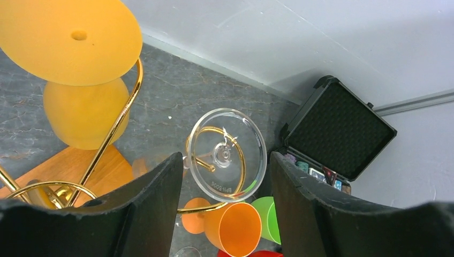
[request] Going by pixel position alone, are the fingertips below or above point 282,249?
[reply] above
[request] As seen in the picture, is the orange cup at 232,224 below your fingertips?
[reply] yes
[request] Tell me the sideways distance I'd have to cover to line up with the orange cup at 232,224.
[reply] 6mm to the right
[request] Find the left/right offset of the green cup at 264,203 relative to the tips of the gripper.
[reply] 65mm to the right
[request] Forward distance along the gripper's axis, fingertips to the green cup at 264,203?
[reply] 85mm
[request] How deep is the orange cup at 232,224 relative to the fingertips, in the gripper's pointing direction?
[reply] 51mm
